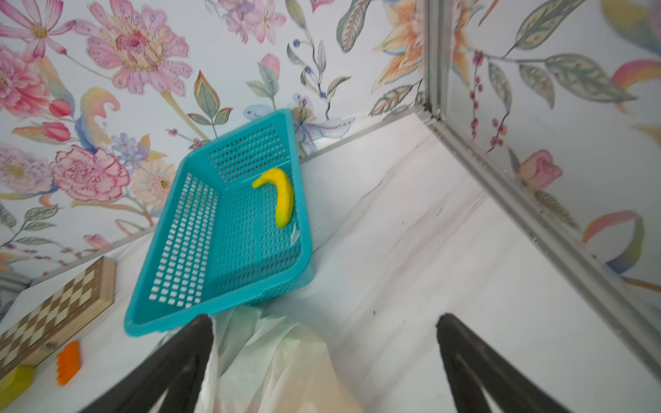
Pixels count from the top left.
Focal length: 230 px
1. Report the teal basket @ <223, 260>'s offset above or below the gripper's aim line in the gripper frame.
8.2 in down
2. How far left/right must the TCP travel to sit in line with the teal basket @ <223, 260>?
7.1 in to the left
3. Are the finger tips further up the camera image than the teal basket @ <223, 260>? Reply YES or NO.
NO
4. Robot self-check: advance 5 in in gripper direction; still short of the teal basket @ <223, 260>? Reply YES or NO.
YES
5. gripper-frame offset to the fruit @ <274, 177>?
3.6 in to the left, 3.7 in down, 14.8 in forward
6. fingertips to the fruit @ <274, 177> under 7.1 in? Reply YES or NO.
NO
